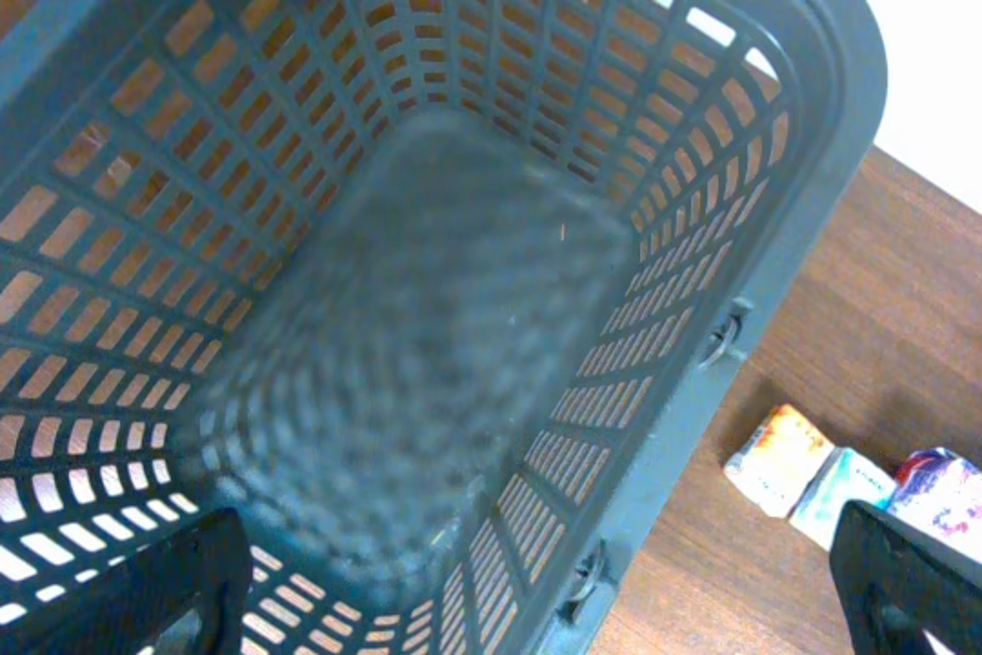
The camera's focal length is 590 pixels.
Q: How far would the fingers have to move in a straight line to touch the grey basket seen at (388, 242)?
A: 16.1 in
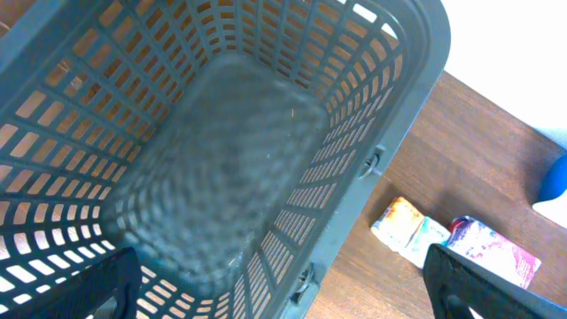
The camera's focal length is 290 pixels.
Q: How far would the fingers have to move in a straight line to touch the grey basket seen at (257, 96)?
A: 16.7 in
